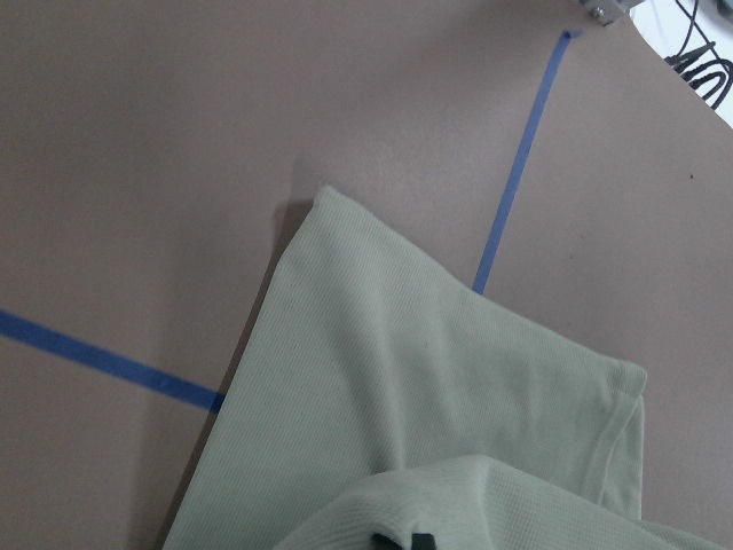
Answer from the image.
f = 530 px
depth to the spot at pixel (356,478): 317 millimetres
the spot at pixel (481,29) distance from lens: 378 millimetres
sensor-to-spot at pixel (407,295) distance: 340 millimetres
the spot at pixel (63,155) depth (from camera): 255 millimetres
